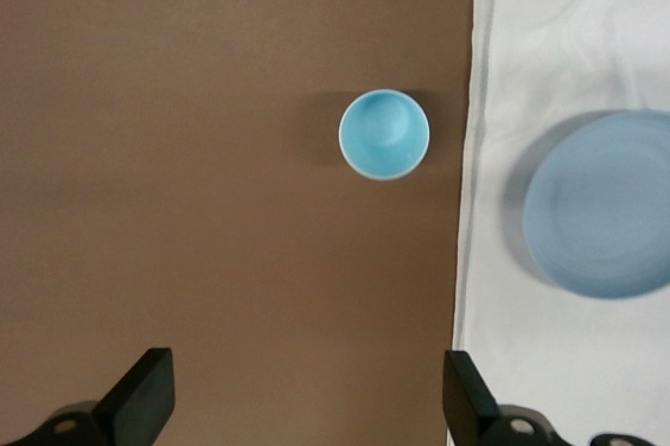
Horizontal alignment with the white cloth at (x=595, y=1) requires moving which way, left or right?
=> right
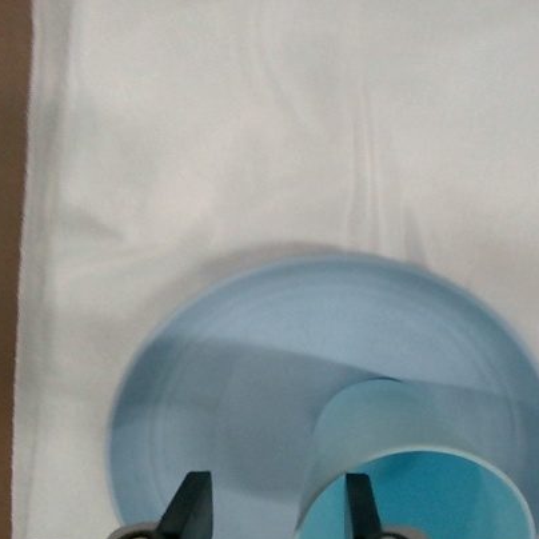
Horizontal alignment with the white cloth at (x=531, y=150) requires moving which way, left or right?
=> right
